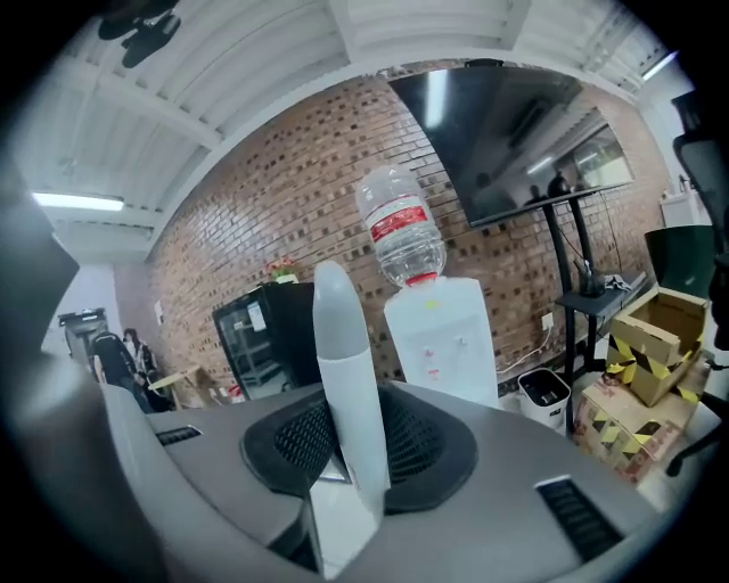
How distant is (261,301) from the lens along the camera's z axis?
59.8 cm

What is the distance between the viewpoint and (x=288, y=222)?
1011 mm

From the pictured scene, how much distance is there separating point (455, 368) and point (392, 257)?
42.9 cm

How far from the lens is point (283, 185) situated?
3.276 feet

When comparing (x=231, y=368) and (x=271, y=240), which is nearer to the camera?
(x=231, y=368)

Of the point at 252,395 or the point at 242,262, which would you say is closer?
the point at 252,395

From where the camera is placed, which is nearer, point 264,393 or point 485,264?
point 264,393

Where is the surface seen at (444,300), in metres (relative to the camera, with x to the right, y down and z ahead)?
(0.243, 0.034, 0.484)

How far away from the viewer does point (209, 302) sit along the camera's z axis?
4.041 feet

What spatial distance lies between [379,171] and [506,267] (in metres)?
0.83

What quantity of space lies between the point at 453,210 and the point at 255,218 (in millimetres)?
1284

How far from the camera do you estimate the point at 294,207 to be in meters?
0.99

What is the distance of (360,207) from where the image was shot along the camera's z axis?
643 mm

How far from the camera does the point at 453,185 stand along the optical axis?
47.4cm

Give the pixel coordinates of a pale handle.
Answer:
[341,343]

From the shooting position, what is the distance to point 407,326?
512 millimetres

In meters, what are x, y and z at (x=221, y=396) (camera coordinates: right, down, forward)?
(-1.512, 1.154, 1.339)

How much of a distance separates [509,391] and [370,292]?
3.618 feet
